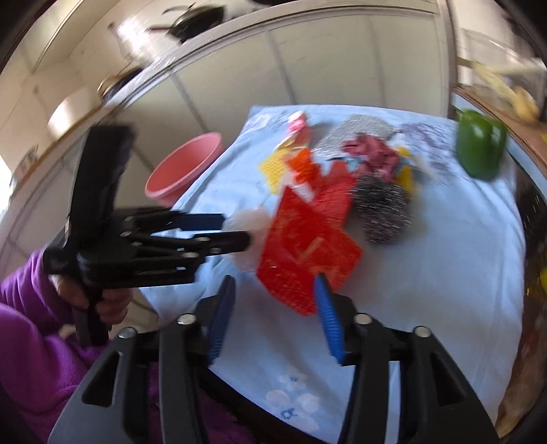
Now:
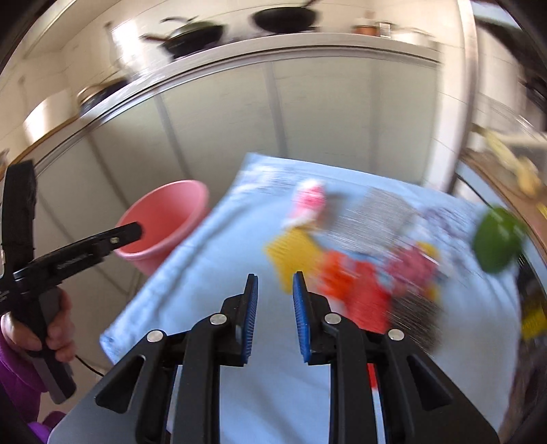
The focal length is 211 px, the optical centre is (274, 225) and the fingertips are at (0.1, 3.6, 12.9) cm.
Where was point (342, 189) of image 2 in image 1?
[327, 119]
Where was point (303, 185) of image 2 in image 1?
[290, 118]
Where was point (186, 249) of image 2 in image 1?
[199, 181]
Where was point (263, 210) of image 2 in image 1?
[261, 144]
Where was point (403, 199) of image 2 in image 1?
[381, 120]
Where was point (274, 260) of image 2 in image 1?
[267, 175]
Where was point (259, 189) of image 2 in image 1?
[258, 130]
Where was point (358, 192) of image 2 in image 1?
[341, 119]
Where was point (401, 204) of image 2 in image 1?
[379, 123]
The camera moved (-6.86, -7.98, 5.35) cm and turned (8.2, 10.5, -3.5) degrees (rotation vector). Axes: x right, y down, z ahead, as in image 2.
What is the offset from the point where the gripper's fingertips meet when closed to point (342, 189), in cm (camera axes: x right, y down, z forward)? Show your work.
Same point in image 1: (327, 119)
Lens distortion: too large to triangulate
Depth ~ 32.8 cm
Right of the camera ~ 11.1 cm
Down from the camera ~ -5.9 cm
Offset = (right, down, depth) - fingertips = (11.1, -5.9, 32.8) - (0.1, 3.6, 12.9) = (11.0, -9.5, 19.9) cm
Between the fingers? no
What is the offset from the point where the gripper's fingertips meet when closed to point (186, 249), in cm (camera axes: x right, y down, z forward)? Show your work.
Same point in image 1: (199, 181)
Lens distortion: too large to triangulate
Depth ~ 29.1 cm
Right of the camera ~ -12.9 cm
Down from the camera ~ 3.6 cm
Offset = (right, down, depth) - fingertips = (-12.9, 3.6, 29.1) - (0.1, 3.6, 12.9) = (-13.0, 0.0, 16.2) cm
Between the fingers? no
